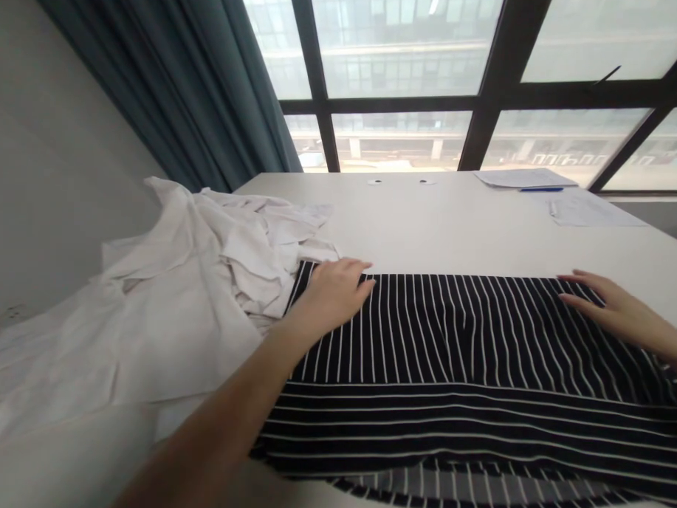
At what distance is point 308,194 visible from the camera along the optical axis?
846 mm

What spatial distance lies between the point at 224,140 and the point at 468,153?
122.7cm

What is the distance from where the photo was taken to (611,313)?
0.223m

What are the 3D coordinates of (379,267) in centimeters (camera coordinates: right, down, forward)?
(8.4, 3.7, 44.4)

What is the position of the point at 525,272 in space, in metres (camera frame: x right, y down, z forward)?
(0.345, 0.046, 0.374)

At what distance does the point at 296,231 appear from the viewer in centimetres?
52.8

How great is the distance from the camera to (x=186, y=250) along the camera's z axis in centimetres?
48.9

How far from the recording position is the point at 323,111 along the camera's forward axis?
1170 millimetres

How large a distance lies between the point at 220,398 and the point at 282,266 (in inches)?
9.39

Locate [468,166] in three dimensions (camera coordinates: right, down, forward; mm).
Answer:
(742, -661, 1212)

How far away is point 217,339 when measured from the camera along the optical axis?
13.24 inches

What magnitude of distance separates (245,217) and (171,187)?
17.0 cm

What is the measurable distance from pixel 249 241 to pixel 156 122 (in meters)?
1.181

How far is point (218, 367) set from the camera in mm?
310

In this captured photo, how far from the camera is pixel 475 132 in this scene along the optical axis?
107.1cm

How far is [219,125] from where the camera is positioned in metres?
1.141

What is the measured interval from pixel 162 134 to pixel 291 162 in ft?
1.765
